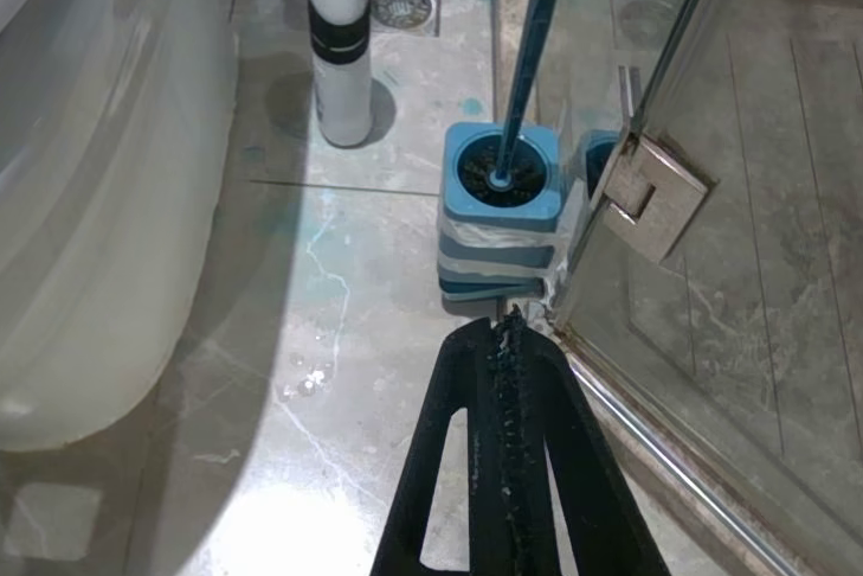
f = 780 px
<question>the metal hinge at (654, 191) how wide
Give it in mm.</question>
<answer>About 64 mm</answer>
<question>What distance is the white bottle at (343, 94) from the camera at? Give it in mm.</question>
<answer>About 791 mm</answer>
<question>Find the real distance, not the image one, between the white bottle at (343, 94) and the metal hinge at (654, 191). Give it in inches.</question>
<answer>About 16.2 in</answer>
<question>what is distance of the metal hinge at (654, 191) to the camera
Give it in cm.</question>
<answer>About 49.9 cm</answer>
